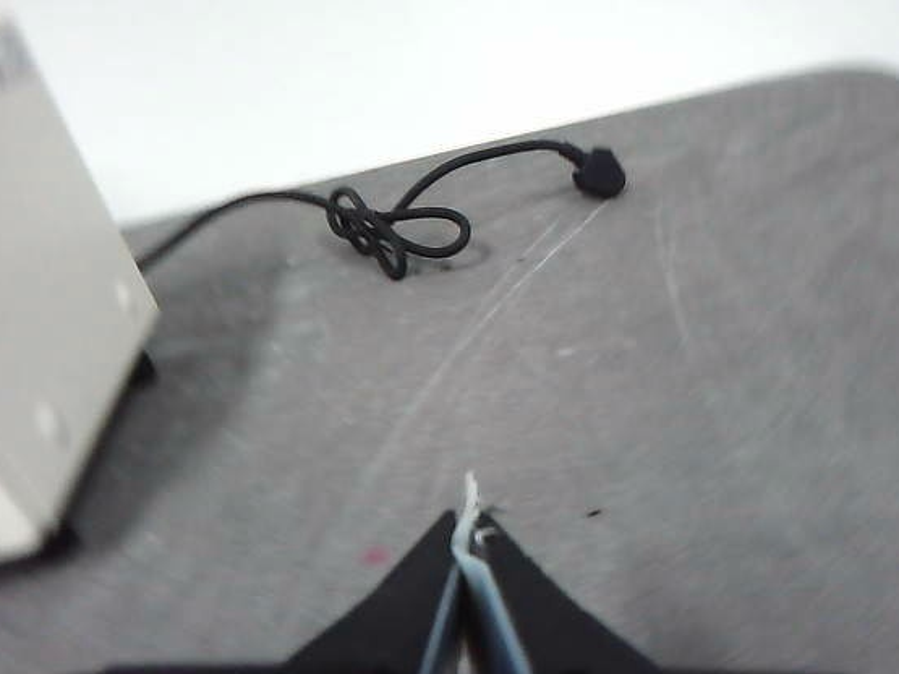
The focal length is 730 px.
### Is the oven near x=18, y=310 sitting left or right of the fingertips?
Left.

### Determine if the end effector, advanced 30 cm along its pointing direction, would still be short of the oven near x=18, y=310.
No.

